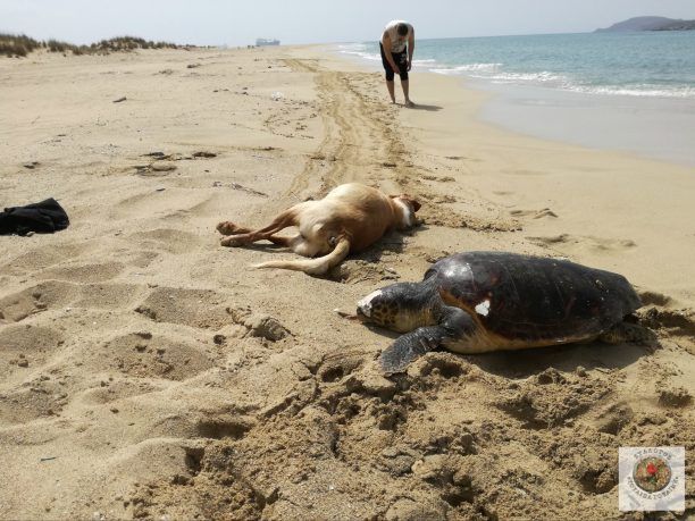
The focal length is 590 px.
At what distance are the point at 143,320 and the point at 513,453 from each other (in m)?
1.91

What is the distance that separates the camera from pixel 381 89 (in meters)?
13.9

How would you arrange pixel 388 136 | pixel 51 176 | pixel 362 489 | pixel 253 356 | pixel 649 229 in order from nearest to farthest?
pixel 362 489 < pixel 253 356 < pixel 649 229 < pixel 51 176 < pixel 388 136

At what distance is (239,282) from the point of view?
12.0ft

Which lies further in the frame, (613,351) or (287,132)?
(287,132)

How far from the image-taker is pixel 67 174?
18.6 feet

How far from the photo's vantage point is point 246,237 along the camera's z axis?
4297 mm

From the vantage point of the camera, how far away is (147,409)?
2381 mm

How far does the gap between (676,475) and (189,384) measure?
195 centimetres

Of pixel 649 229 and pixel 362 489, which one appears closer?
pixel 362 489

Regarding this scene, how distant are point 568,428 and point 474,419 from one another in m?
0.39

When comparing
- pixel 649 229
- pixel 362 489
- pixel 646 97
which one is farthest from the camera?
pixel 646 97

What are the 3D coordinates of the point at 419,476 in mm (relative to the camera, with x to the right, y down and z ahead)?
(261, 780, 2146)

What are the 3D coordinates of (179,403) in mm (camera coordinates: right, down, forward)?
(-684, 584, 2426)

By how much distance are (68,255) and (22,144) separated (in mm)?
3746

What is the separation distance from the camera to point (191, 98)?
36.0 ft

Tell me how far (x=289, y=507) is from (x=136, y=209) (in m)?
3.41

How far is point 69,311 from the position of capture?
10.1ft

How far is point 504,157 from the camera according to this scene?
715cm

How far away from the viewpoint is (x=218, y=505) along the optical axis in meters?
2.00

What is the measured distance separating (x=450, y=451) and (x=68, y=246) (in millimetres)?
2952

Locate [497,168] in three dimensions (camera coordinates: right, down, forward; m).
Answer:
(1.69, -1.03, 6.66)

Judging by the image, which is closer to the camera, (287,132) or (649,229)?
(649,229)
